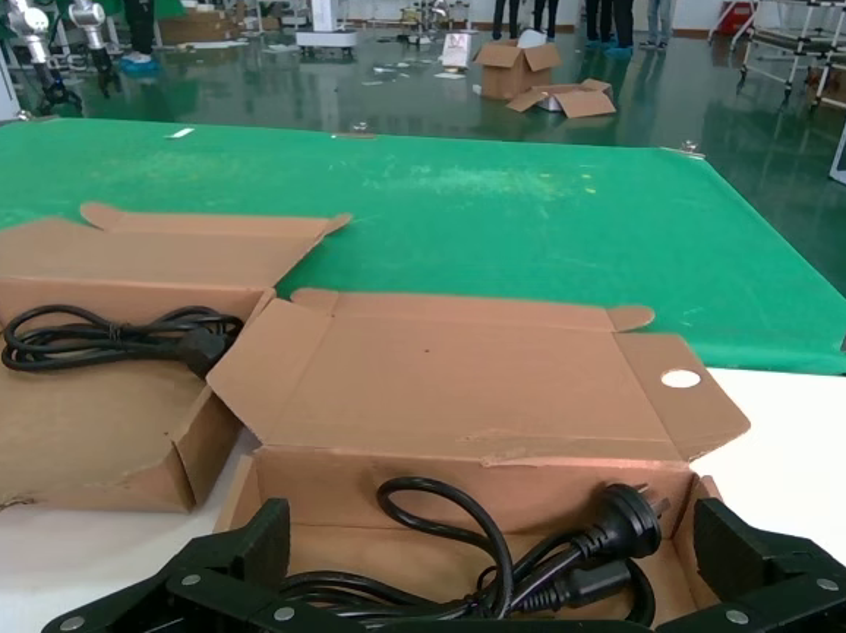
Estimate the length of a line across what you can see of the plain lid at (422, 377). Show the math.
Physical size ≈ 32.0 cm
Edge pixels: (217, 366), (725, 394)
Size in pixels = √((725 − 217)² + (394 − 366)²) = 509 px
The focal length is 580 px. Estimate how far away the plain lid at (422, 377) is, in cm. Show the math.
Depth = focal length × physical size / size in pixels = 580 × 32.0 / 509 = 36.5 cm
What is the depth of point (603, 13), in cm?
491.3
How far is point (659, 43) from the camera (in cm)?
539.8
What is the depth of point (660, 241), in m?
0.628
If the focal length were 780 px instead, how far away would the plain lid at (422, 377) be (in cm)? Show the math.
Depth = focal length × physical size / size in pixels = 780 × 32.0 / 509 = 49.0 cm
